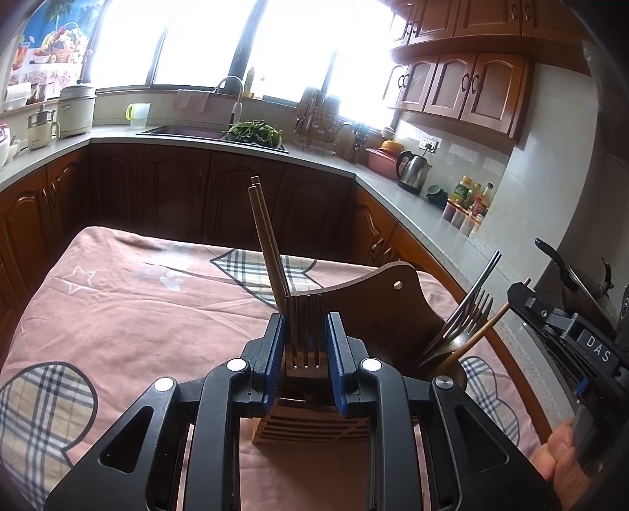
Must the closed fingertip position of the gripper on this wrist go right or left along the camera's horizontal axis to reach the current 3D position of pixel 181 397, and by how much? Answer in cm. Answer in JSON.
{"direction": "left", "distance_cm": 4.0}

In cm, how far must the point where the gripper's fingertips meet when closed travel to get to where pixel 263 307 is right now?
21.2

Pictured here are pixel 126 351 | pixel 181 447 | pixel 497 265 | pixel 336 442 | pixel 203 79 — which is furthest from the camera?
pixel 203 79

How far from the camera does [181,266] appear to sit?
0.347 meters

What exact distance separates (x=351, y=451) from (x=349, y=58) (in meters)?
2.133

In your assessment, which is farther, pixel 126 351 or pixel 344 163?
pixel 344 163

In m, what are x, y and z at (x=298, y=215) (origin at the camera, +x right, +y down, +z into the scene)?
(-0.021, -0.222, 1.251)

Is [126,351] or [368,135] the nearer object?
[126,351]

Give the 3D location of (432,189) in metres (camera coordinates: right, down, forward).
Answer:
(0.736, -0.389, 1.196)

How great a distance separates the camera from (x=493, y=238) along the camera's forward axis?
69.7 centimetres

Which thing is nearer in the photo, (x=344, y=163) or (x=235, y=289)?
(x=235, y=289)

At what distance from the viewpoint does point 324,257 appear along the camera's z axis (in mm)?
1391

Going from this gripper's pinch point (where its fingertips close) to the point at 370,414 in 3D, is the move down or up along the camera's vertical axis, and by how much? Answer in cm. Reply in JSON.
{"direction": "down", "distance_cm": 1.8}

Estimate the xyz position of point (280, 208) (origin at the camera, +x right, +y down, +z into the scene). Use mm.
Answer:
(-115, -252, 1216)

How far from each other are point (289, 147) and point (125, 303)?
1247 mm

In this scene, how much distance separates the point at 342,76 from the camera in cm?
146.3

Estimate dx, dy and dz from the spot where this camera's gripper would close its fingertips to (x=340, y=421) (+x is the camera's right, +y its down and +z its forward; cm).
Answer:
(2.6, 7.8, 0.7)

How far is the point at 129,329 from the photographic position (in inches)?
8.92

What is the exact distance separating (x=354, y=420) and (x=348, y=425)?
0.012m

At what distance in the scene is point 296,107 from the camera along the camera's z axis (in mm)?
1417

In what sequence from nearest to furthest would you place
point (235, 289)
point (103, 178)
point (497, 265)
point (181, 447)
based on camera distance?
point (181, 447)
point (235, 289)
point (497, 265)
point (103, 178)

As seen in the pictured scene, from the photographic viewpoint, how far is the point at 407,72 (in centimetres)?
111.2

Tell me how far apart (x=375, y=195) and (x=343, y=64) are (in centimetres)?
130.0

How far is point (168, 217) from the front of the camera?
112.7 centimetres

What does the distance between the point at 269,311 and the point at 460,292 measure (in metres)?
0.484

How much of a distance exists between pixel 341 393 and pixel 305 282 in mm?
330

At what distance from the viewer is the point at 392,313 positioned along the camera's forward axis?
0.541 ft
